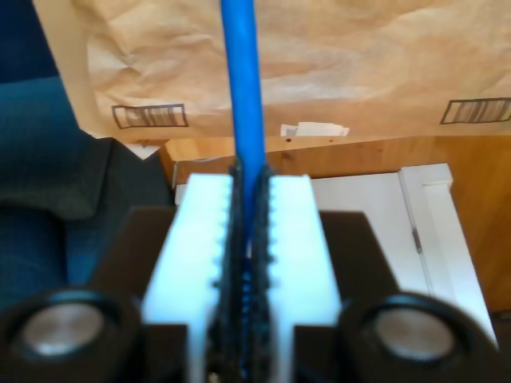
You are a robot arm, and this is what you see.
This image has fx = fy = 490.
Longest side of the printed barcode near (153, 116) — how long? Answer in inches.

2.9 in

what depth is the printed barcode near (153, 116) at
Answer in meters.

0.511 m

